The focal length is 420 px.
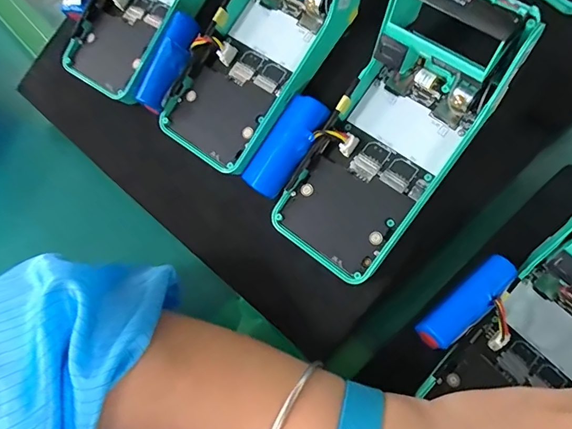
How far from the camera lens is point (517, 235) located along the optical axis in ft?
0.955

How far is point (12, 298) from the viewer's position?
212 mm

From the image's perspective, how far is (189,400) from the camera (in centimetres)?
20.8

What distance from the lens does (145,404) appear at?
0.203 m

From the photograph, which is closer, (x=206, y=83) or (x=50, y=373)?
(x=50, y=373)

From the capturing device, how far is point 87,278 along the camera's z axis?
212 millimetres

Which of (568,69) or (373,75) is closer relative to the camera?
(373,75)

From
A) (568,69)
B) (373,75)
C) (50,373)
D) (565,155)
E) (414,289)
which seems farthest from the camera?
(565,155)

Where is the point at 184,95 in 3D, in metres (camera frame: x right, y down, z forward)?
(-0.070, -0.083, 0.299)

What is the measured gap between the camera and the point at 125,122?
1.234 feet

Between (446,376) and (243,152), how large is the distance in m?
0.187

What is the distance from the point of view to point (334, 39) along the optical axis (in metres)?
0.275

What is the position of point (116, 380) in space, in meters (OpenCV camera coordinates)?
(-0.077, 0.076, 0.200)

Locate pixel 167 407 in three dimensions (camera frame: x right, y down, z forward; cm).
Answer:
(-5.5, 9.1, 20.6)

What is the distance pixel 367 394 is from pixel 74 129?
1.062ft

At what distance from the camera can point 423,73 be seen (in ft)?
0.771

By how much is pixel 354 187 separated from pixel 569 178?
6.75 inches

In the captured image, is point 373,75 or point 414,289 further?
point 414,289

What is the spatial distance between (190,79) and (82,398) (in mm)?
206

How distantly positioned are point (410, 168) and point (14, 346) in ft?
0.727

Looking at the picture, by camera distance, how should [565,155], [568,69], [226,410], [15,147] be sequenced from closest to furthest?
[226,410]
[568,69]
[15,147]
[565,155]

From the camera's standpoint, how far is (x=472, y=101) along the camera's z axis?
0.727 feet

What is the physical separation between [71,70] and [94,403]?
24.7 centimetres
